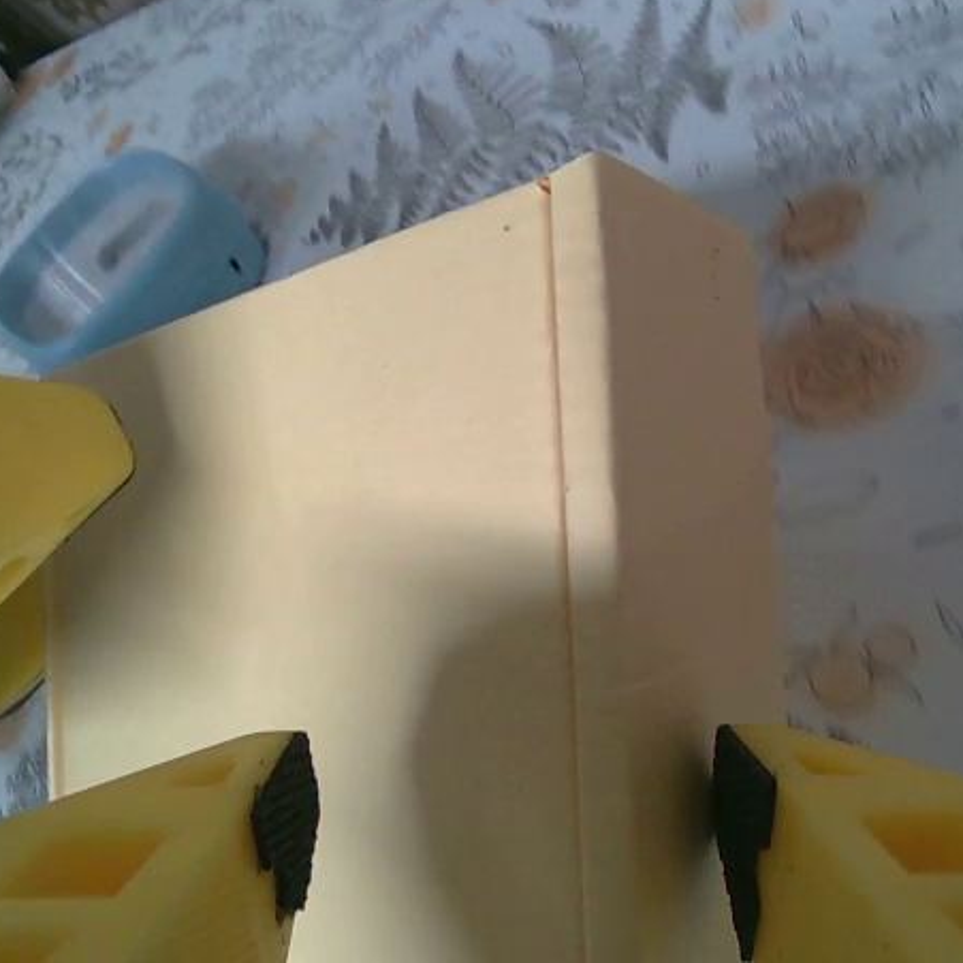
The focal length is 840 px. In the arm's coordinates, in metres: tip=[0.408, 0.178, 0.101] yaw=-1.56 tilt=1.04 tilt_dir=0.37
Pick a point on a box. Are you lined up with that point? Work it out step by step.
Box: pixel (351, 558)
Going straight down, the gripper lands at: (514, 767)
Error right in the picture ≈ -0.022 m
Error up in the picture ≈ 0.028 m
Picture right, in the arm's axes = (cos(yaw), sin(yaw)) = (cos(-1.56), sin(-1.56)) = (0.011, -1.000)
Picture up, in the arm's axes = (-sin(yaw), cos(yaw)) = (1.000, 0.011)
Move = error right × picture right + error up × picture up = -0.022 × (0.011, -1.000) + 0.028 × (1.000, 0.011) = (0.028, 0.022) m
New position = tip + move = (0.408, 0.178) + (0.028, 0.022) = (0.436, 0.200) m
Distance to move = √(0.028² + 0.022²) = 0.036 m
Lined up (within 0.02 m)? 0.036 ≥ 0.02, so no
